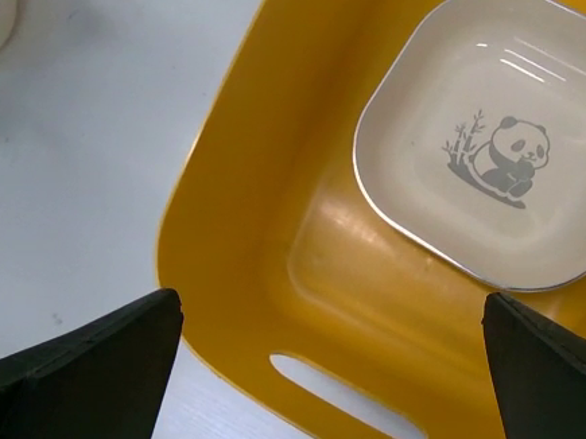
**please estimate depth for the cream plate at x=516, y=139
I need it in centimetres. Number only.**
28.5

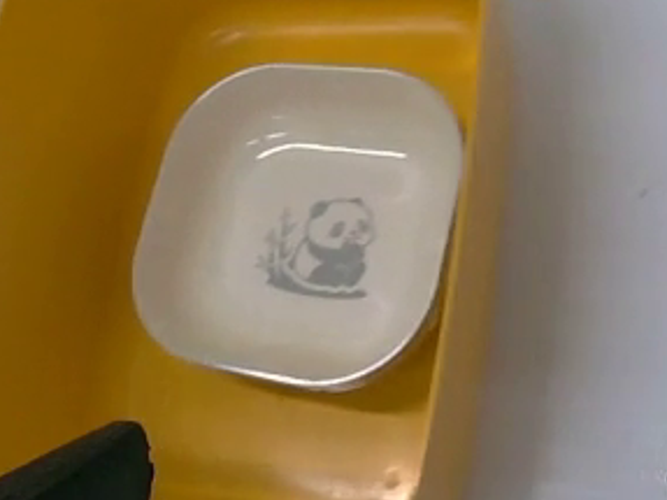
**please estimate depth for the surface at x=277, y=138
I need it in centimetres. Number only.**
44.3

